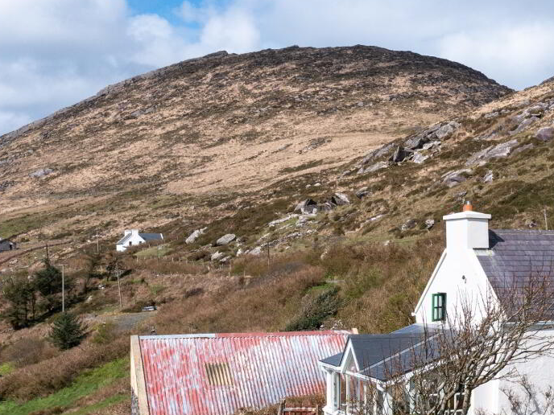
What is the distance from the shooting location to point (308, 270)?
1913 inches

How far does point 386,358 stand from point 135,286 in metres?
52.4

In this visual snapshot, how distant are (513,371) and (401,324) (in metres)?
11.7

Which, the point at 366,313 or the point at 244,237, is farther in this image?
the point at 244,237

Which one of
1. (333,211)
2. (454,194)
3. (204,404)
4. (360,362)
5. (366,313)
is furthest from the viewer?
(333,211)

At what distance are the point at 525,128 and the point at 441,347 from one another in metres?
65.5

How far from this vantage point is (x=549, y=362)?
68.7 ft

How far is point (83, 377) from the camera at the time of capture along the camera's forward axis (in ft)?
155

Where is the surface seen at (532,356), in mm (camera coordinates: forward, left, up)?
(20539, -6537, -3811)

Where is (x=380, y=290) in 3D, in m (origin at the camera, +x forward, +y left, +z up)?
(38.51, -4.85, -3.90)

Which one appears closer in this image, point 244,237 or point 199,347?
point 199,347

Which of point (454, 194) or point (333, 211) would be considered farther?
point (333, 211)

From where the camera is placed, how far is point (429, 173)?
244 ft

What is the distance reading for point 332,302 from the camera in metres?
40.4

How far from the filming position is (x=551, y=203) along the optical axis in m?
52.9

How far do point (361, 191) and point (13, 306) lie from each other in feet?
108

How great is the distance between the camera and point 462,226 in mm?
23223

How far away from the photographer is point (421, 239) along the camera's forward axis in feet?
159

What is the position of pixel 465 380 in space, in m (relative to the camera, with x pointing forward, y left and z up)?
(14.61, -3.39, -3.12)

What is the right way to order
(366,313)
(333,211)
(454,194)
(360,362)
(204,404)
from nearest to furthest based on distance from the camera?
1. (360,362)
2. (204,404)
3. (366,313)
4. (454,194)
5. (333,211)

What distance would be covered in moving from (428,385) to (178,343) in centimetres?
1348

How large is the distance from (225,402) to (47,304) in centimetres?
5244

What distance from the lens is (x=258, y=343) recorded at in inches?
1080
